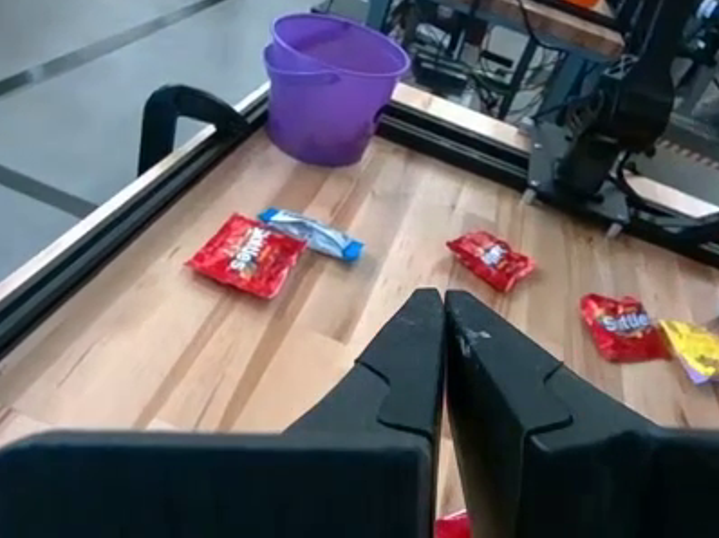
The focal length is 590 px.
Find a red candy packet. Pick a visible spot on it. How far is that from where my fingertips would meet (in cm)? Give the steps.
Where the fingertips would meet: at (448, 320), depth ≈ 11.0 cm
Red candy packet: at (248, 257), depth ≈ 46.1 cm
Ahead = object depth - fingertip depth = 46.1 - 11.0 = 35.1 cm
Right of the fingertips ≈ -12.5 cm
Down from the fingertips ≈ 1.2 cm
Total distance = √(ahead² + right² + down²) = √(35.1² + (-12.5)² + 1.2²) = 37.3 cm
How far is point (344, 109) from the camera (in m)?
0.574
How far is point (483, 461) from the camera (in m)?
0.077
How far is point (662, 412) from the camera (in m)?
0.472
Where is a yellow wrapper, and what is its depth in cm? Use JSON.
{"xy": [709, 360], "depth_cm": 52.8}
